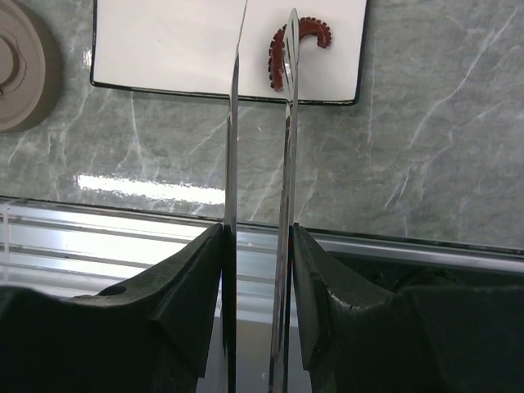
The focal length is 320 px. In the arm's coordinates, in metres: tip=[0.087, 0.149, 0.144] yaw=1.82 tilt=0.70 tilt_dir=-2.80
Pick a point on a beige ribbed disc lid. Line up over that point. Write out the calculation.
Beige ribbed disc lid: pixel (29, 52)
Spot straight below the gripper: (276, 188)
Error right in the picture ≈ -0.206 m
Error up in the picture ≈ 0.114 m
Picture right, in the arm's axes = (cos(yaw), sin(yaw)) = (cos(1.82), sin(1.82)) = (-0.247, 0.969)
Picture up, in the arm's axes = (-sin(yaw), cos(yaw)) = (-0.969, -0.247)
Move = error right * picture right + error up * picture up = -0.206 * (-0.247, 0.969) + 0.114 * (-0.969, -0.247) = (-0.060, -0.228) m
Target = tip + move = (0.087, 0.149) + (-0.060, -0.228) = (0.027, -0.079) m
Length of the move = sqrt((-0.060)^2 + (-0.228)^2) = 0.236 m
Lined up to begin with (within 0.02 m)? 0.236 >= 0.02, so no
